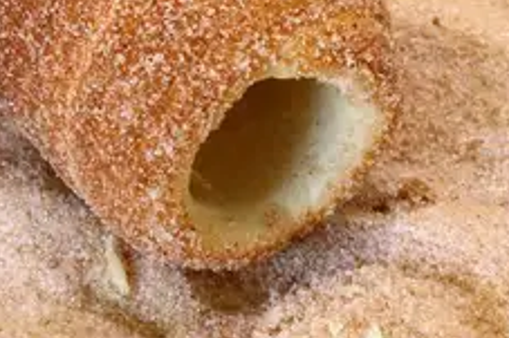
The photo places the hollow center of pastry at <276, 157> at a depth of 56.4cm.
